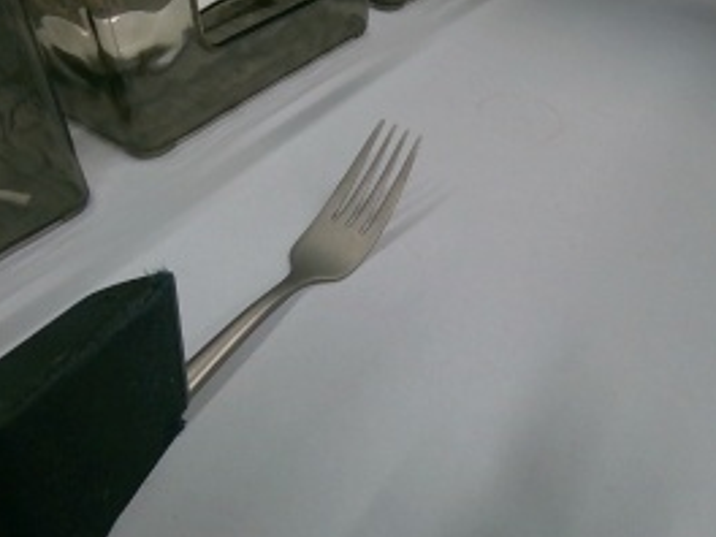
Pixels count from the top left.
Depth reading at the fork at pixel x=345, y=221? 0.214 m
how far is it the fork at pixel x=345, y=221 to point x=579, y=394 0.099 m
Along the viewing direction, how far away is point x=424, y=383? 0.171 m
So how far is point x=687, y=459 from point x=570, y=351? 0.044 m
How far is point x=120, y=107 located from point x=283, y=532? 0.157 m
